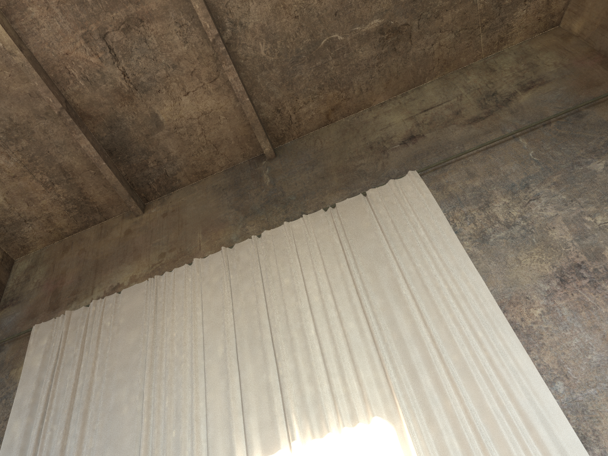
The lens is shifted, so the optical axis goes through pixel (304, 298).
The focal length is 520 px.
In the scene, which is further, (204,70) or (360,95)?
(360,95)

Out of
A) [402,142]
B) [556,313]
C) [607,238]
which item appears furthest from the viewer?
[402,142]

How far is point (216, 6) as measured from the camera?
9.26 meters

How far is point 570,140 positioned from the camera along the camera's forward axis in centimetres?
833

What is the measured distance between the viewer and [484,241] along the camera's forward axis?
7.61 m

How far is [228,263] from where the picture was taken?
914 cm

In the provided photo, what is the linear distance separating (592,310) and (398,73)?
6618 millimetres

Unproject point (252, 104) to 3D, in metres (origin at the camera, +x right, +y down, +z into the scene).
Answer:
(-1.02, -3.86, 10.39)

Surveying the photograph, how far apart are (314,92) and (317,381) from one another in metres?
6.53

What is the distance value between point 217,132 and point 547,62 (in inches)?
259

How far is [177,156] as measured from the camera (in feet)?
36.5

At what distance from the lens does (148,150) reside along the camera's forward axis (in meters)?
10.9

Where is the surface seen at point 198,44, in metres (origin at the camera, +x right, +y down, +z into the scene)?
(-1.95, -4.69, 9.65)

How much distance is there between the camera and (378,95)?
35.9ft

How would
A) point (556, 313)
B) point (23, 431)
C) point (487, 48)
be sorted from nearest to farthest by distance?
point (556, 313), point (23, 431), point (487, 48)

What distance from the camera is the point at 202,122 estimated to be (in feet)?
35.1

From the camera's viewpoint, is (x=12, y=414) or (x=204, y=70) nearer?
(x=12, y=414)

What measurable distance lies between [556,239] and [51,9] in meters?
8.95

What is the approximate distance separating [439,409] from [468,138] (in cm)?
543

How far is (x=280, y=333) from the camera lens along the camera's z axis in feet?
25.1

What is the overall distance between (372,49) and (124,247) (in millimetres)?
6406

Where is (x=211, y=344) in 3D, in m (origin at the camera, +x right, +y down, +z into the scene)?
(-1.42, 0.71, 7.98)
